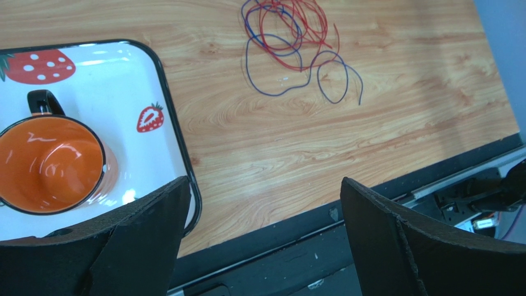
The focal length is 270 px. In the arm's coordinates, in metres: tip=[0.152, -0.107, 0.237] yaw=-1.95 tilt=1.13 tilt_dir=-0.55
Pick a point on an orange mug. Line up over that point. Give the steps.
Orange mug: at (49, 163)
Spot straight below the gripper: (207, 199)
Gap right in the picture ≈ -0.180 m
Gap up in the picture ≈ 0.033 m
Picture right, in the arm's axes = (cos(yaw), sin(yaw)) = (cos(-1.95), sin(-1.95)) = (-0.370, -0.929)
Picture up, in the arm's axes = (-sin(yaw), cos(yaw)) = (0.929, -0.370)
Move = gap right * picture right + gap up * picture up = -0.180 * (-0.370, -0.929) + 0.033 * (0.929, -0.370) = (0.097, 0.155) m
New position = tip + move = (0.152, -0.107) + (0.097, 0.155) = (0.249, 0.048) m
Length of the move = sqrt(0.097^2 + 0.155^2) = 0.183 m
Lined up before moving (within 0.02 m)? 0.183 >= 0.02, so no
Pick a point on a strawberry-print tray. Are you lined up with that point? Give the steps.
Strawberry-print tray: at (124, 86)
Spot straight below the gripper: (207, 199)
Gap right in the picture ≈ -0.118 m
Gap up in the picture ≈ 0.139 m
Picture right, in the arm's axes = (cos(yaw), sin(yaw)) = (cos(-1.95), sin(-1.95)) = (-0.370, -0.929)
Picture up, in the arm's axes = (-sin(yaw), cos(yaw)) = (0.929, -0.370)
Move = gap right * picture right + gap up * picture up = -0.118 * (-0.370, -0.929) + 0.139 * (0.929, -0.370) = (0.173, 0.058) m
New position = tip + move = (0.152, -0.107) + (0.173, 0.058) = (0.325, -0.049) m
Length of the move = sqrt(0.173^2 + 0.058^2) = 0.182 m
Lined up (within 0.02 m)? 0.182 >= 0.02, so no
